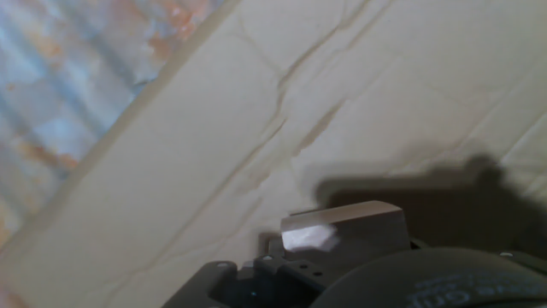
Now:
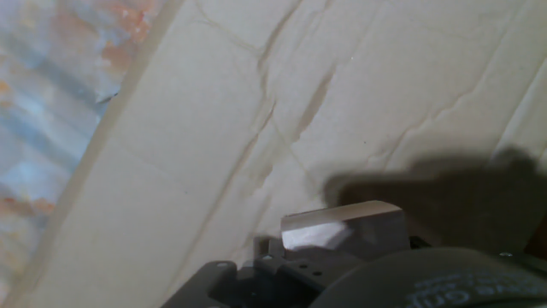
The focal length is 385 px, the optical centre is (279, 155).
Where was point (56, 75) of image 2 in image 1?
[105, 51]
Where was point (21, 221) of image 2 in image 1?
[45, 168]
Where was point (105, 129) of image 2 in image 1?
[136, 107]
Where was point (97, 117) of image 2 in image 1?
[132, 96]
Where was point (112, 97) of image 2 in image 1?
[148, 81]
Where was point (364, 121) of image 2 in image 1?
[357, 153]
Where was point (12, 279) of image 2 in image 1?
[25, 216]
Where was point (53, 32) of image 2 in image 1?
[110, 13]
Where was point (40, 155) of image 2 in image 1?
[75, 116]
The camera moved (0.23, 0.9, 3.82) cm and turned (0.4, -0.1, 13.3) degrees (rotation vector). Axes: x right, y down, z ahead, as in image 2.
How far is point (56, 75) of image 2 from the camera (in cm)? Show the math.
Same point in image 1: (105, 51)
Lens distortion: small
Without the rotation = (105, 51) rotated by (-0.4, 0.1, -13.3) degrees = (87, 97)
Parallax in x = 87 - 56 = 31 px
Pixels from centre = 87 - 279 = -192 px
Depth = (focal length · move right - pixels from centre · move ahead) / parallax = (385 · 0.23 - (-192) · 3.82) / 31 = (88.55 - (-733.44)) / 31 = 821.99 / 31 = 26.5 cm
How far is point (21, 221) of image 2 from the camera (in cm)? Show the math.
Same point in image 1: (45, 168)
Lens distortion: small
Without the rotation = (45, 168) rotated by (-0.4, 0.1, -13.3) degrees = (55, 224)
Parallax in x = 55 - 21 = 34 px
Pixels from centre = 55 - 279 = -224 px
Depth = (focal length · move right - pixels from centre · move ahead) / parallax = (385 · 0.23 - (-224) · 3.82) / 34 = (88.55 - (-855.68)) / 34 = 944.23 / 34 = 27.8 cm
